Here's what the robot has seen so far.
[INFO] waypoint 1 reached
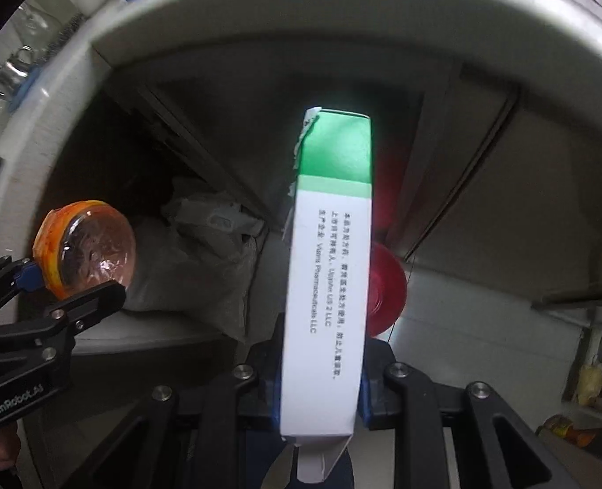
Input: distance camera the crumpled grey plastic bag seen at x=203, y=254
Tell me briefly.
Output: I'd estimate 65.7cm.
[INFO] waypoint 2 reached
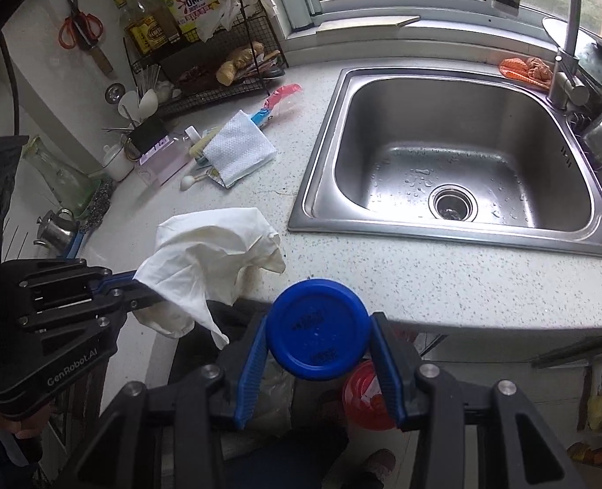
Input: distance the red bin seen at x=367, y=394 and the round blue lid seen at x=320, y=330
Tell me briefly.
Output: Around 80.2cm, point to point.
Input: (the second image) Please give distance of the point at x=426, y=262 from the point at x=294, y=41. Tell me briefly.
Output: roughly 54.8cm
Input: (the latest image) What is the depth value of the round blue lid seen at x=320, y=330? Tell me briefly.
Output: Roughly 10.7cm.
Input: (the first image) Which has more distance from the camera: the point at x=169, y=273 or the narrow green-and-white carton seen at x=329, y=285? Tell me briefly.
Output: The point at x=169, y=273 is farther.
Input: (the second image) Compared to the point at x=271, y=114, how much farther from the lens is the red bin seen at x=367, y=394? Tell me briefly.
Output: About 30.8cm.
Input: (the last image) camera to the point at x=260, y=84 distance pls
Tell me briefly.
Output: 46.6cm from the camera.
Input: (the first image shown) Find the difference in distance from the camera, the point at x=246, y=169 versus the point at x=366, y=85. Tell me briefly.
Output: It's 27.0cm farther away.
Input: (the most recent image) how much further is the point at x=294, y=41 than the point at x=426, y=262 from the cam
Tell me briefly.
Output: The point at x=294, y=41 is 24.7cm farther back.
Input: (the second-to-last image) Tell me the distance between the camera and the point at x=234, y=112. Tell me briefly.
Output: Approximately 29.4cm.
